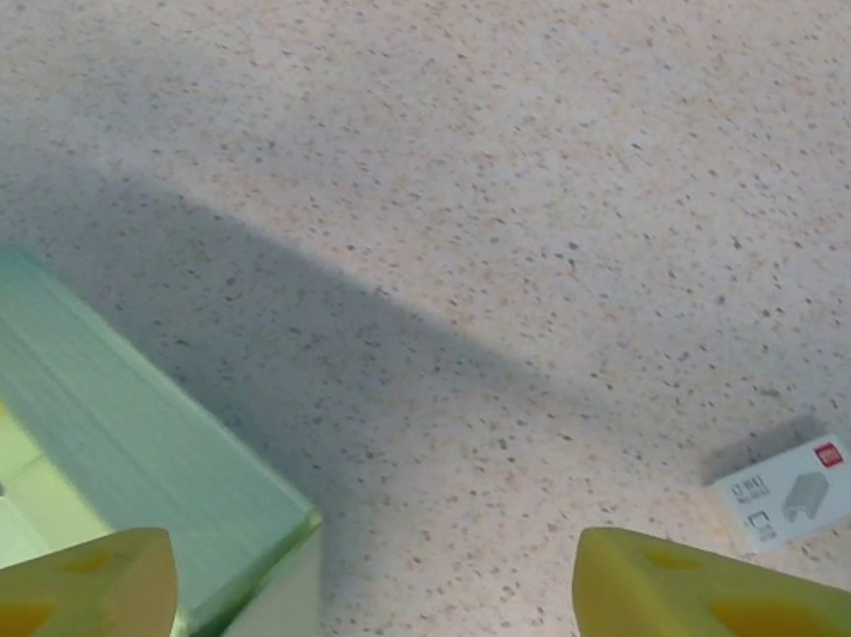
Operator: Horizontal alignment with the small white staple box at (800, 492) requires moving which way, left or right?
Robot: Confirmed: right.
Operator: how far do I still have to push forward to be even with the small white staple box at (800, 492)
Robot: Roughly 137 millimeters ahead of the tips.
